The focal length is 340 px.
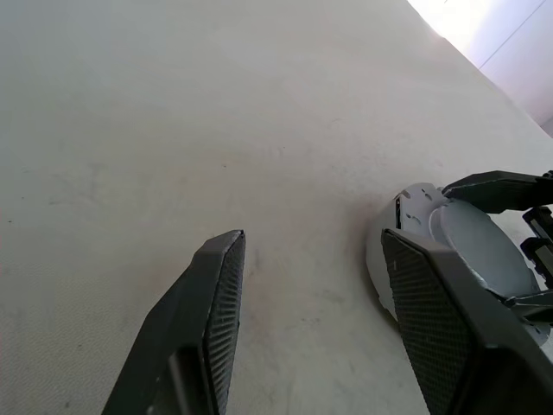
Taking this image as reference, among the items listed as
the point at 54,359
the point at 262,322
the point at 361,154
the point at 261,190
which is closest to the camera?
the point at 54,359

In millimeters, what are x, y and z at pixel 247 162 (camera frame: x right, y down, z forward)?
(-15, -26, 184)

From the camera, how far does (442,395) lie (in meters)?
0.067

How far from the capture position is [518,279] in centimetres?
17.1

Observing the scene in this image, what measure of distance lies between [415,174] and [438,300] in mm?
211

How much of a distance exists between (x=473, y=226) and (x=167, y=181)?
0.163 m

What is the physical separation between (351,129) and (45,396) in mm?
232

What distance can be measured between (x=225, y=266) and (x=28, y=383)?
2.69 inches

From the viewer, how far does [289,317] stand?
138 mm

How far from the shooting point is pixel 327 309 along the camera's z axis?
14.9cm

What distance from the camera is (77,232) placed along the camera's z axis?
0.126 m

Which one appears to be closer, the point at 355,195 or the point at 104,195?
the point at 104,195

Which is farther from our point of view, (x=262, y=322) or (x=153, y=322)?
(x=262, y=322)

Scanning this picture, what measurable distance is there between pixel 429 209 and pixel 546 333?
0.250ft

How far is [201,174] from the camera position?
0.166m

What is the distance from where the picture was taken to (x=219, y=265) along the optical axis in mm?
77

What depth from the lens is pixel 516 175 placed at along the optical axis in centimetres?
20.2

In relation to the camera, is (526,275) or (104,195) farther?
(526,275)

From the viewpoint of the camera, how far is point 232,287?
89mm

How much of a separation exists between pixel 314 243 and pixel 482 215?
0.108 meters

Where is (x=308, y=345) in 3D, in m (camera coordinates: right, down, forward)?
(0.013, 0.052, 0.134)

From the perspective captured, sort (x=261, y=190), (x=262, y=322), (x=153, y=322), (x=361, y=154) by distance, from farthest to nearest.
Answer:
(x=361, y=154) → (x=261, y=190) → (x=262, y=322) → (x=153, y=322)

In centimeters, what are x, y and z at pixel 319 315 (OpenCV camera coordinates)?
(1.9, 4.4, 14.5)
